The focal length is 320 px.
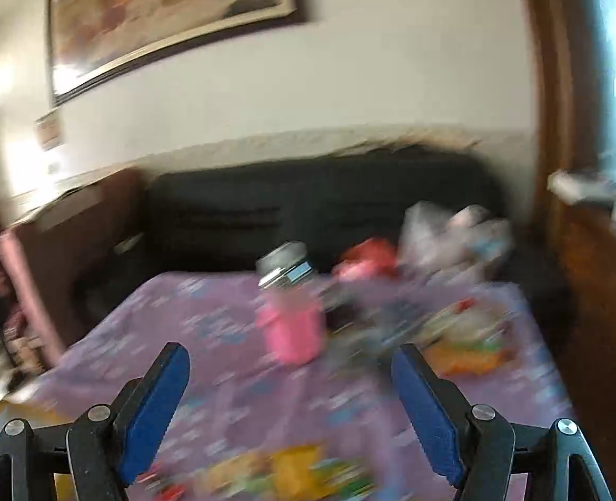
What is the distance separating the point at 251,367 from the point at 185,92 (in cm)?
164.4

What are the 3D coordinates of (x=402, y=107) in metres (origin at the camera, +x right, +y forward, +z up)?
(0.479, 1.467, 0.716)

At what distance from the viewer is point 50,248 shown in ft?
3.752

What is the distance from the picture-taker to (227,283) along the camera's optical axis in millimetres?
732

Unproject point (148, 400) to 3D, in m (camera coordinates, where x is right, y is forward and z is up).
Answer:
(-0.043, 0.074, -0.041)

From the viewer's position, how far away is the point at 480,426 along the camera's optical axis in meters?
0.065

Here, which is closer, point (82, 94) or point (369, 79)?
point (369, 79)

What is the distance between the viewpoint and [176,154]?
1.747 metres

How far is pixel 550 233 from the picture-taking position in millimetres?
1187

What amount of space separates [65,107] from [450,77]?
97.75 inches

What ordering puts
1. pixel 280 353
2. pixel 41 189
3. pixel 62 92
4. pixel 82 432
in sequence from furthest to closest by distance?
pixel 41 189, pixel 62 92, pixel 280 353, pixel 82 432

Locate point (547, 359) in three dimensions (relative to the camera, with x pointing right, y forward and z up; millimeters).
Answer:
(397, 404, -173)

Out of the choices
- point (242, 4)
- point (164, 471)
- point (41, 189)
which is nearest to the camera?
point (164, 471)

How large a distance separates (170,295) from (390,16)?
5.154ft

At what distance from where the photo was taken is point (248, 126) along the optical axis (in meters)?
1.631

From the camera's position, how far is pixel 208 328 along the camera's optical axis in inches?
23.84

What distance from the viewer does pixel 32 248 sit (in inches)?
40.86

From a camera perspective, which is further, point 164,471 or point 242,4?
point 242,4

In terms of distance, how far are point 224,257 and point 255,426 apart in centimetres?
124.3

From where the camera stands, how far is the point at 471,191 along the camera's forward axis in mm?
1350

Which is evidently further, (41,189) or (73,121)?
(41,189)

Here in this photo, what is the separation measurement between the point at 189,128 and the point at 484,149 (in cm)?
162.1

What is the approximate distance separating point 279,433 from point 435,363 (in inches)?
9.81
